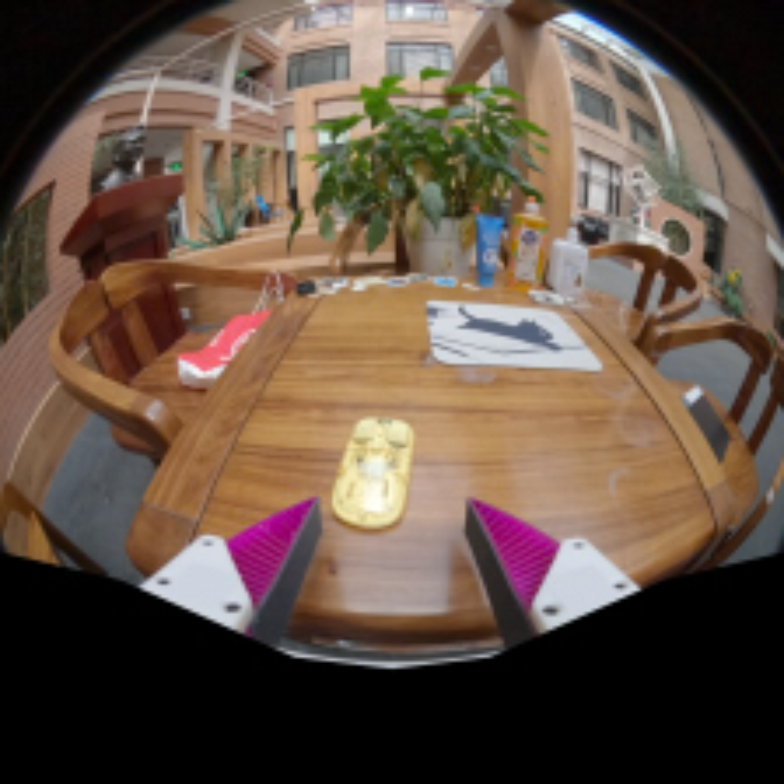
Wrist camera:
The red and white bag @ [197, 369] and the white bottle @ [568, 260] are 86 cm apart.
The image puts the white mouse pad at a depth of 45 cm.
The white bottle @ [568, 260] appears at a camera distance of 56 cm.
